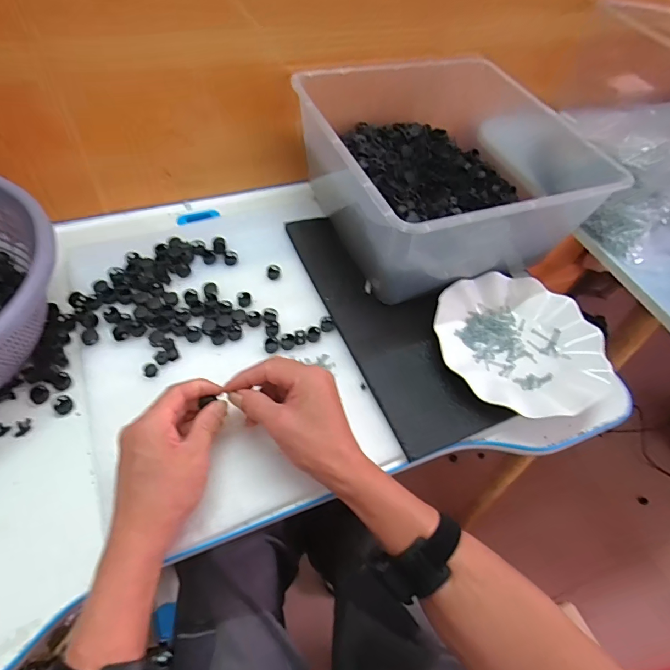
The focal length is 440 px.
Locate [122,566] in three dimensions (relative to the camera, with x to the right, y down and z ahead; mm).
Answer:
(-148, 161, 302)

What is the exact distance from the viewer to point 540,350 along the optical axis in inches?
19.44

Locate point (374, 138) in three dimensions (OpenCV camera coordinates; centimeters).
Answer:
(5.3, -26.3, 58.4)

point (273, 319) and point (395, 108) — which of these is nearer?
point (273, 319)

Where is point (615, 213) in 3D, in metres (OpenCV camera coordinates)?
(0.349, -0.151, 0.542)

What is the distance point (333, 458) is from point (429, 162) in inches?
17.42

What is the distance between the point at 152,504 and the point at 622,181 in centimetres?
55.4

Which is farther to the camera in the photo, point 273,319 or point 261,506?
point 273,319

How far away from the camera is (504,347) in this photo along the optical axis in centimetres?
49.3

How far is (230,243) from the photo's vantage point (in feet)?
1.803

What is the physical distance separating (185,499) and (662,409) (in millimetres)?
1292

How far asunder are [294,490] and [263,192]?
1.383 ft

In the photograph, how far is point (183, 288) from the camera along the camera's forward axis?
505 millimetres

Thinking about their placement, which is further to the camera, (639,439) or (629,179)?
(639,439)

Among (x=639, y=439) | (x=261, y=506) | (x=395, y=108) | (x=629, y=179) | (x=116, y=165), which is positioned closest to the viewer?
(x=261, y=506)

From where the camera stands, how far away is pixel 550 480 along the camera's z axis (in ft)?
3.742

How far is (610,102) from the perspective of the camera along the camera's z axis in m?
0.920

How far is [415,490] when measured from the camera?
0.995 metres

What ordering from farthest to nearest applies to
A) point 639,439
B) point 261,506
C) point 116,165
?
point 639,439 > point 116,165 > point 261,506

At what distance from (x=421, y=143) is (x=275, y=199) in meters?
0.219

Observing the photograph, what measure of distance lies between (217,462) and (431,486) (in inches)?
27.94

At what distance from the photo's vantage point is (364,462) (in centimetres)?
36.8

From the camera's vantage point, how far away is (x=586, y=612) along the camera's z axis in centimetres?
109.6
